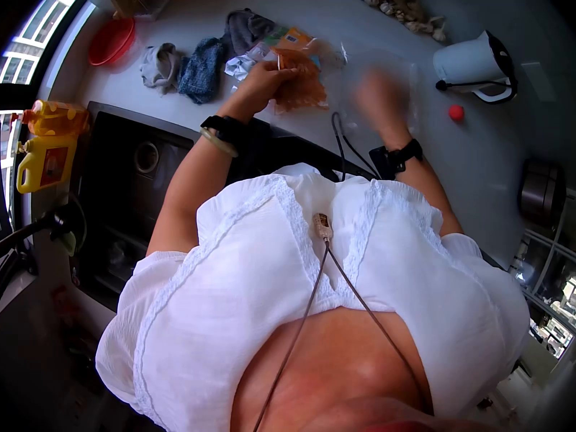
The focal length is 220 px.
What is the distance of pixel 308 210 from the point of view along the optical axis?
194 millimetres

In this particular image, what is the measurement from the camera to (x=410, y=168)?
31.5cm

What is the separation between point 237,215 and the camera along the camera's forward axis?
0.605 feet

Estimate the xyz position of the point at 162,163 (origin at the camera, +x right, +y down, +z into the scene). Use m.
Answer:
(-0.417, -0.176, 0.639)

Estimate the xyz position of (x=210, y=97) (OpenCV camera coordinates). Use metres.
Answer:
(-0.176, -0.269, 0.427)

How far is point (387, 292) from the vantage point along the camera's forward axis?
0.142 metres

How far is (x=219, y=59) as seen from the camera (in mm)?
402

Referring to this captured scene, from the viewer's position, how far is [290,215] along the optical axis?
181 mm

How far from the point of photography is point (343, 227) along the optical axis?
201 mm

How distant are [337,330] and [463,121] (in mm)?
720

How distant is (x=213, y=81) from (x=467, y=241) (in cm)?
56.1

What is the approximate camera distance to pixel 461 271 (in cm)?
14.8

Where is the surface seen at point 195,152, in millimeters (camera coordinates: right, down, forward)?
(-134, -93, 293)

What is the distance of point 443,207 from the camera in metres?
0.300

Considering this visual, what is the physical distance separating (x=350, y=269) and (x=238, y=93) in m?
0.283
